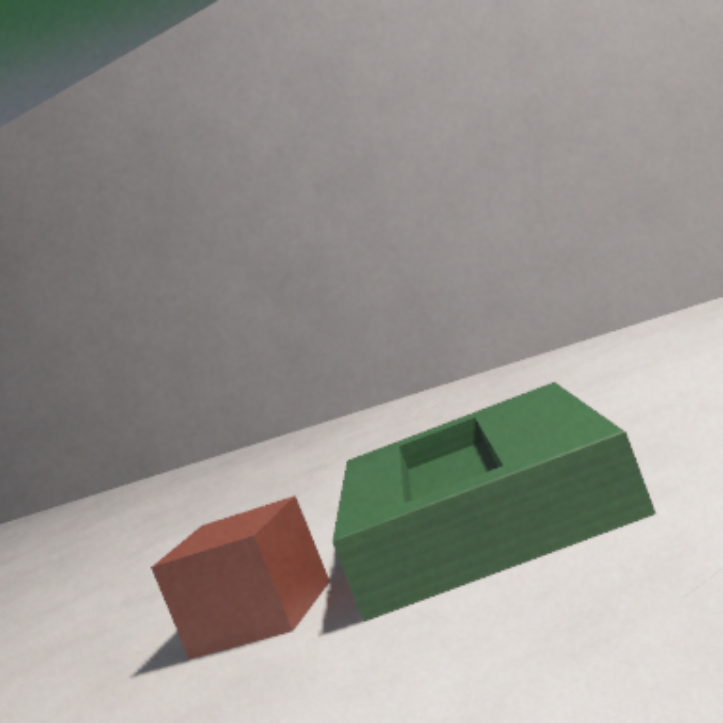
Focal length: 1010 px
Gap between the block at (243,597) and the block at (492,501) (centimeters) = 1.2
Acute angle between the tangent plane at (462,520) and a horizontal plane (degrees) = 90
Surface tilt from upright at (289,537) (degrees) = 0
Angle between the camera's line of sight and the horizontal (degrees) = 5
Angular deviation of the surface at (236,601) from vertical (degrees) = 0
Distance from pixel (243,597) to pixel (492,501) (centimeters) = 7.6
